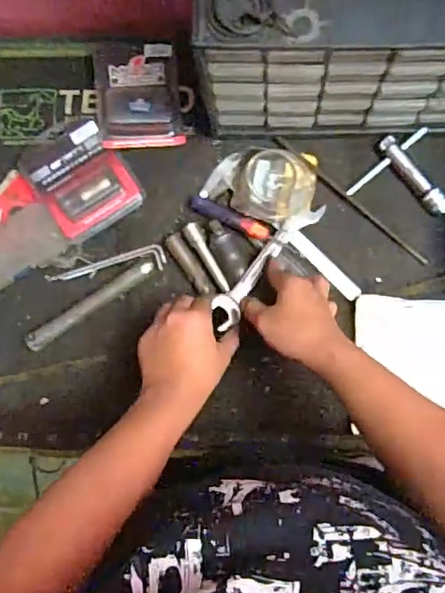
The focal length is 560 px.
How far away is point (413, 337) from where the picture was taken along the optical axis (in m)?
0.663

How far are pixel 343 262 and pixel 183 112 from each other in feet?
0.882

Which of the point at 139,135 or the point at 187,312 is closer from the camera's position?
the point at 187,312

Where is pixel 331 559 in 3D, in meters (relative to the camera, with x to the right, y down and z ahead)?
(0.063, 0.152, 0.319)

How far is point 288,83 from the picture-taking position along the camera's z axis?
22.63 inches

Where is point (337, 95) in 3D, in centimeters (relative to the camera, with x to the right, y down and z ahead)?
(12.0, -20.9, 60.9)

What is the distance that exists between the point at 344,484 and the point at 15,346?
1.484 ft

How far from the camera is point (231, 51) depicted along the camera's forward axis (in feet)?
1.708

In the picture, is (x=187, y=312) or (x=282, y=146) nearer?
(x=187, y=312)

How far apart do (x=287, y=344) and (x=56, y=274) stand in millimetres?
323

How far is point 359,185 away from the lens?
68.4cm

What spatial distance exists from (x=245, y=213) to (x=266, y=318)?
0.169 m

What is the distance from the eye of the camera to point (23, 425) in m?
0.669

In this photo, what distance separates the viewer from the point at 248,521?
348 millimetres

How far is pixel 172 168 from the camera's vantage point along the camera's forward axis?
2.267ft

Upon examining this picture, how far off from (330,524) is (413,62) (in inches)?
16.65

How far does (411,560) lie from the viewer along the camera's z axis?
12.05 inches

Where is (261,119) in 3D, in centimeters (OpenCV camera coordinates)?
(4.4, -19.8, 65.2)

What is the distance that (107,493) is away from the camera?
45.7cm

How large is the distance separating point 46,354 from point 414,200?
0.475 metres
